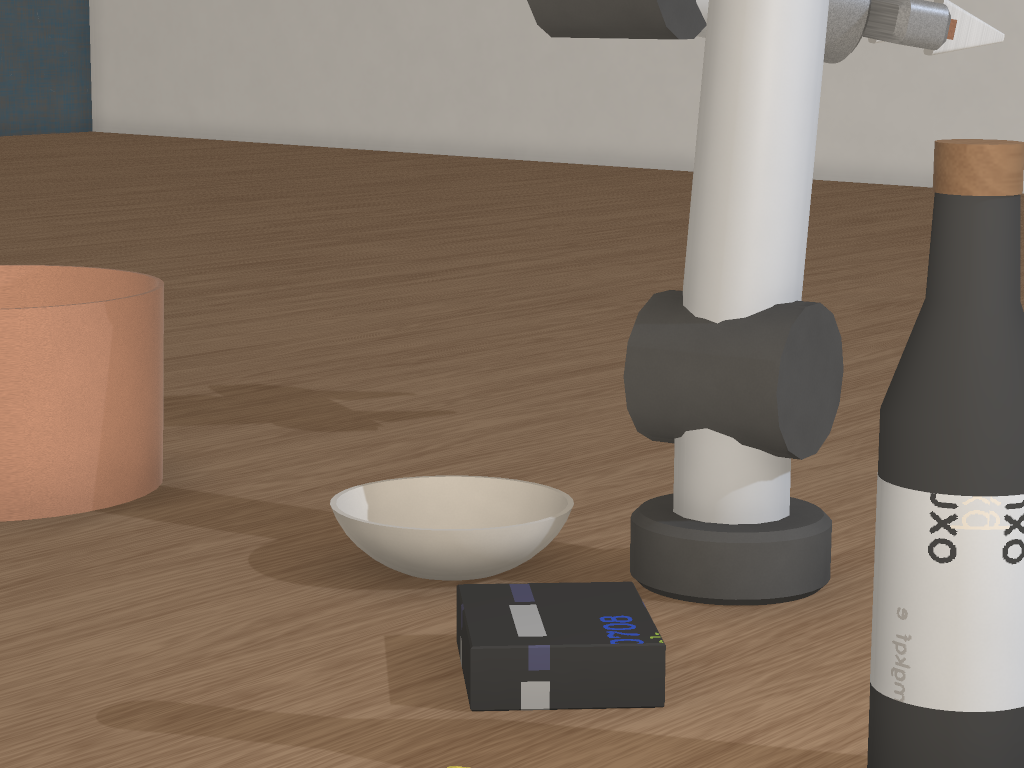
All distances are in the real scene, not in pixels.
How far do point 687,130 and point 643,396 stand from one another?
8.557 feet

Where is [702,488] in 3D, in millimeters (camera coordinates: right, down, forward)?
(90, 49, 1031)

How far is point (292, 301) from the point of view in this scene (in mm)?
2030

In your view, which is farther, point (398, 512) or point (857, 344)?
point (857, 344)

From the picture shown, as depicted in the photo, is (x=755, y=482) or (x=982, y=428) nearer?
(x=982, y=428)

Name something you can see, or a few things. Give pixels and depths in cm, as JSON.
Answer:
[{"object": "bottle", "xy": [955, 487], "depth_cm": 73.1}, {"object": "bowl", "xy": [451, 512], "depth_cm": 113.0}]

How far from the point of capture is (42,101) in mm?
4457

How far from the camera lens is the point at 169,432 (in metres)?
1.42

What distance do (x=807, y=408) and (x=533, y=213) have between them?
1873mm

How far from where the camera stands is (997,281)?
28.86 inches

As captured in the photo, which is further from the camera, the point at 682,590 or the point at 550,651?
the point at 682,590

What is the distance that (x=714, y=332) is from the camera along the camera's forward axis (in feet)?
3.33

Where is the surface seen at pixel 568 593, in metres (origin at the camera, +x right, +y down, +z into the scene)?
(0.024, 0.090, 0.938)

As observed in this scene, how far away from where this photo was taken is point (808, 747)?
0.83 meters

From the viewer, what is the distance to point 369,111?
4050mm

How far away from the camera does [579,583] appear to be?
95.4 centimetres

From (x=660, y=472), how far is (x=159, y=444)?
0.970 feet

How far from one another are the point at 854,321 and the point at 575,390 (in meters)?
0.44
